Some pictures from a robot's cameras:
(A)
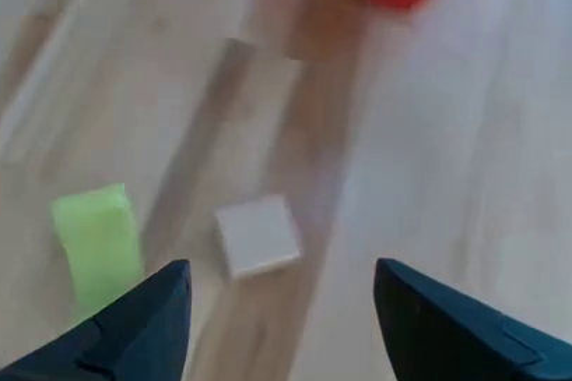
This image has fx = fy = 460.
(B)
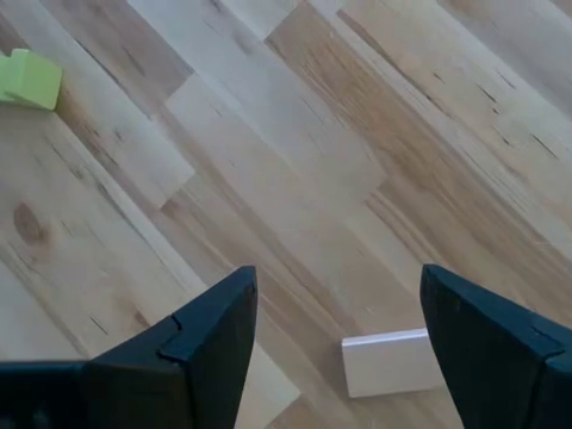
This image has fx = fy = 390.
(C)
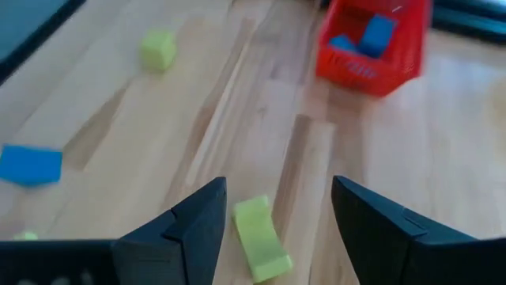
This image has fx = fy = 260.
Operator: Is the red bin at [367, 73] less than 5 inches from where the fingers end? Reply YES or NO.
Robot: NO
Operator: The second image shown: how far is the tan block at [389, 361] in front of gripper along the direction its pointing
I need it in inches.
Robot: 3 inches
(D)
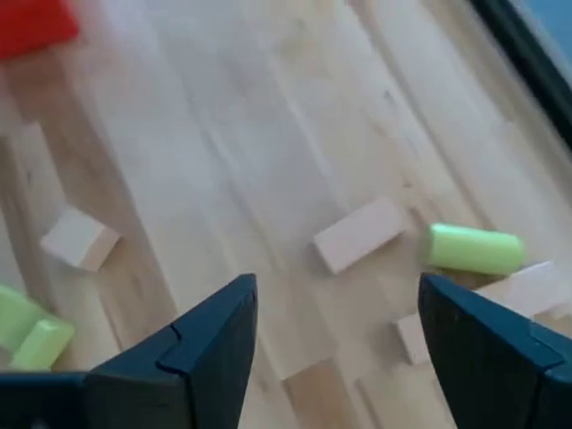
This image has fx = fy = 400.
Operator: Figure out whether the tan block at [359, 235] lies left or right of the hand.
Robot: right
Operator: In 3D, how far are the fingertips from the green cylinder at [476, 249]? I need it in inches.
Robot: 7 inches
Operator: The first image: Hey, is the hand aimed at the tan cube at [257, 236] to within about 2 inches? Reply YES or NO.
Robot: YES
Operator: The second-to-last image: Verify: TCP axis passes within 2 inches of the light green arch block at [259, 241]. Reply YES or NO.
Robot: NO
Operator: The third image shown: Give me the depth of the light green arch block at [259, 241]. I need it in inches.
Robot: 8 inches
